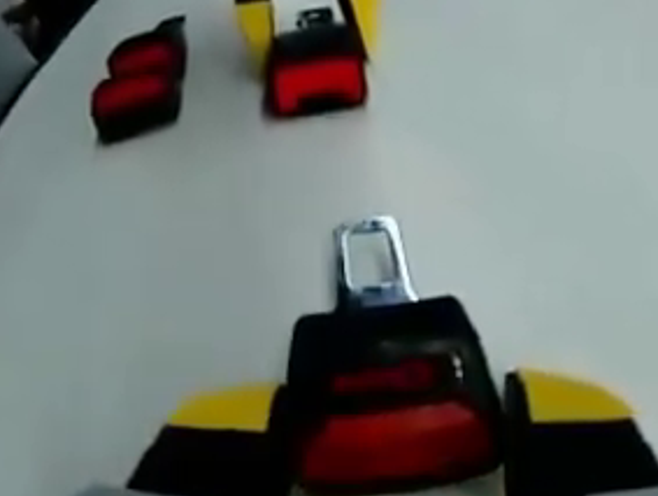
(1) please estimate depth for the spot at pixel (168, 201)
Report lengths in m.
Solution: approximately 0.217 metres
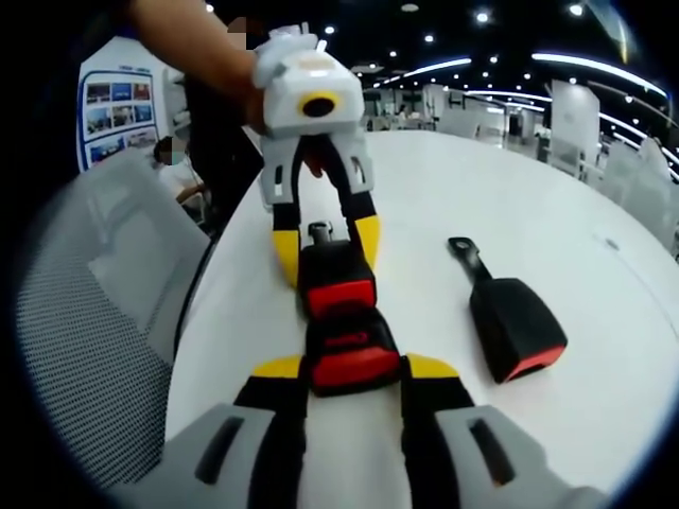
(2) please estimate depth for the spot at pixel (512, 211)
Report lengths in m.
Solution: approximately 0.275 metres
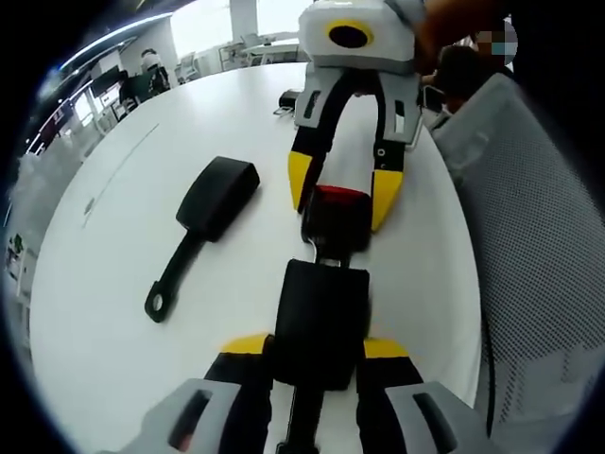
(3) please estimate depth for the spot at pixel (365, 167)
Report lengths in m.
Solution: approximately 0.196 metres
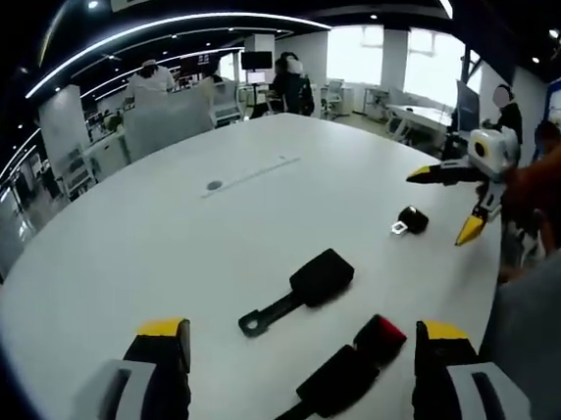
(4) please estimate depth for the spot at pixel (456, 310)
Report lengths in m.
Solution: approximately 0.188 metres
